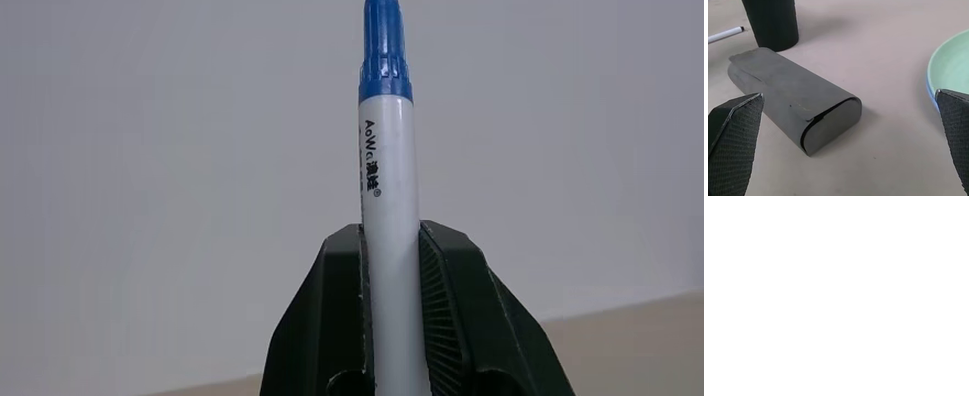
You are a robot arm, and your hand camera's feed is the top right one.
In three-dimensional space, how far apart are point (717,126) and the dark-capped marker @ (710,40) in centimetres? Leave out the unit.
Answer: 39.1
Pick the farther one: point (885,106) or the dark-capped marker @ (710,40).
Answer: dark-capped marker @ (710,40)
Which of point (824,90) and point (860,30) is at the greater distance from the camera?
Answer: point (860,30)
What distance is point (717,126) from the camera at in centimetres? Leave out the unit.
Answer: 6.8
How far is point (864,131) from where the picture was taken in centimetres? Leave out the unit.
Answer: 21.1
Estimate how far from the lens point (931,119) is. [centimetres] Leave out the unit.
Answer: 21.0
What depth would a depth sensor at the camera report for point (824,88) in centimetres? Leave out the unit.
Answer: 21.3
